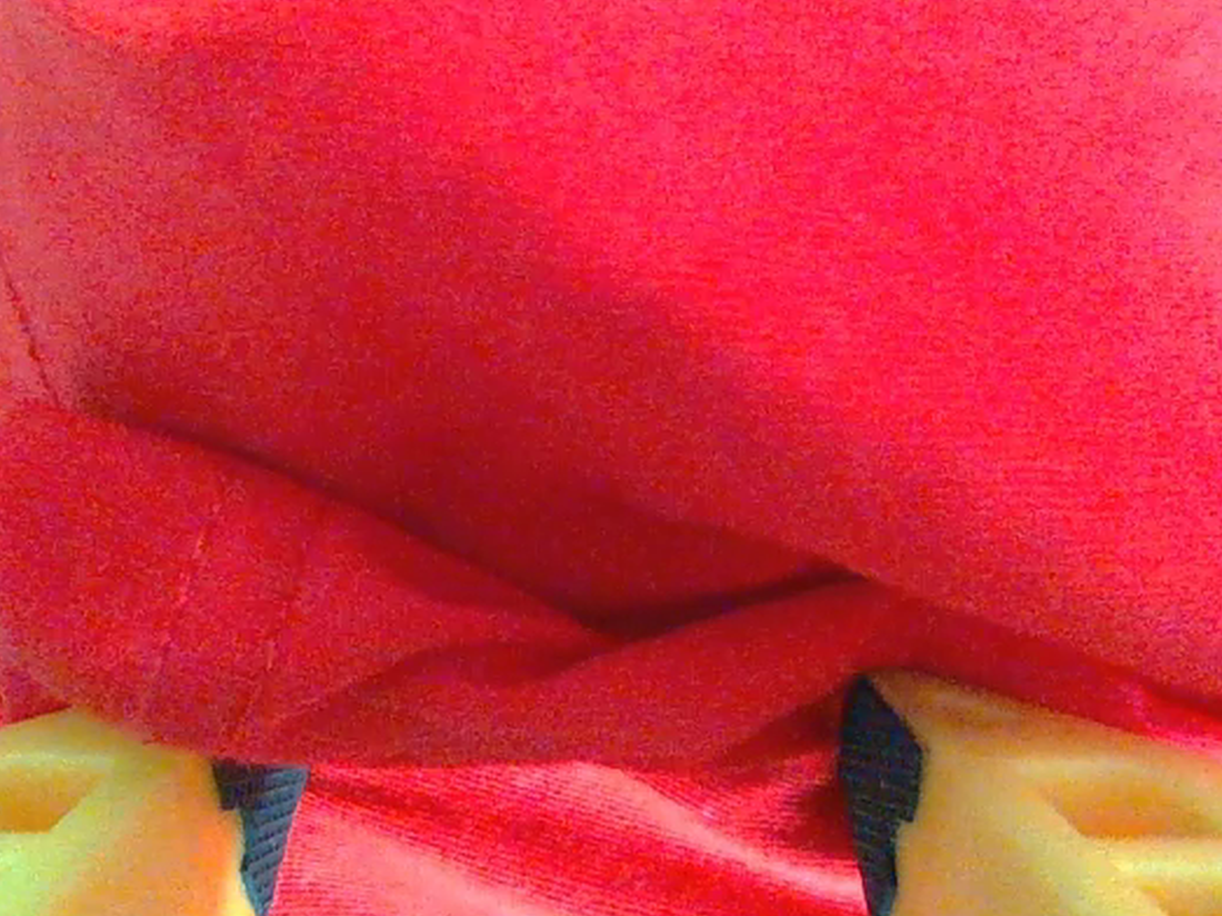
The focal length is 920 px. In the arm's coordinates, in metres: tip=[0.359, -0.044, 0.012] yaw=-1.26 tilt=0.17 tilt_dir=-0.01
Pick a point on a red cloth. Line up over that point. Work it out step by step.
Red cloth: pixel (543, 290)
Where the gripper would land: (564, 710)
Error right in the image ≈ -0.002 m
Error up in the image ≈ 0.046 m
Image right, in the arm's axes = (cos(yaw), sin(yaw)) = (cos(-1.26), sin(-1.26)) = (0.306, -0.952)
Image up, in the arm's axes = (-sin(yaw), cos(yaw)) = (0.952, 0.306)
Move = error right × image right + error up × image up = -0.002 × (0.306, -0.952) + 0.046 × (0.952, 0.306) = (0.043, 0.016) m
New position = tip + move = (0.359, -0.044) + (0.043, 0.016) = (0.402, -0.028) m
Length of the move = √(0.043² + 0.016²) = 0.046 m
Already lined up (within 0.02 m)? 0.046 ≥ 0.02, so no
